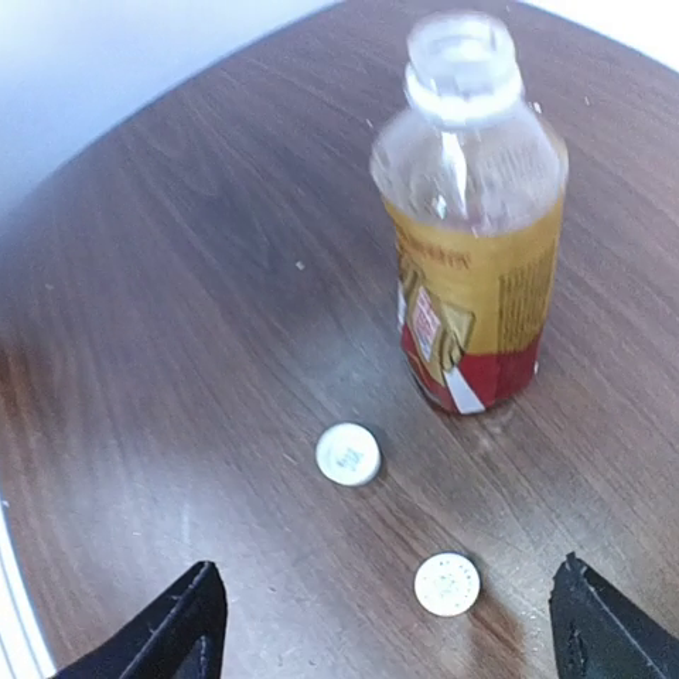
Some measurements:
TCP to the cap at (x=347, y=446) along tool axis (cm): 13.3
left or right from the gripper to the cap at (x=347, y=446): left
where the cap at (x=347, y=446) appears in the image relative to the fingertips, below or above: above
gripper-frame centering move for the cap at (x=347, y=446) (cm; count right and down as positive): (-1.9, 5.9)
